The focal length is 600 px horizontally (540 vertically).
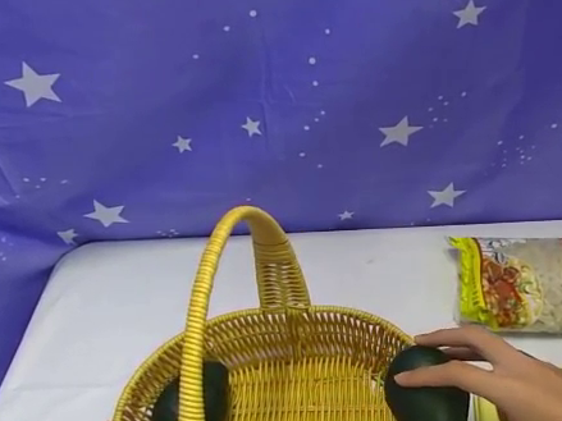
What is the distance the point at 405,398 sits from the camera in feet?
1.344

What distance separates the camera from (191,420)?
1.011ft

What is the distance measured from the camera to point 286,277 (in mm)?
534

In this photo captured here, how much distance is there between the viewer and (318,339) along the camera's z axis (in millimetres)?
581

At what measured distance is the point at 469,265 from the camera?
0.630 m

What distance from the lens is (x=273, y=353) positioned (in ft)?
1.940

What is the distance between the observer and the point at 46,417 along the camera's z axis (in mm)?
595

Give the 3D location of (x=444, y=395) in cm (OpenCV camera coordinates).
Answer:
(11.4, 14.5, 40.1)

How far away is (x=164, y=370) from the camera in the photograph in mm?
551

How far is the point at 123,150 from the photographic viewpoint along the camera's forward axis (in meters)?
0.661
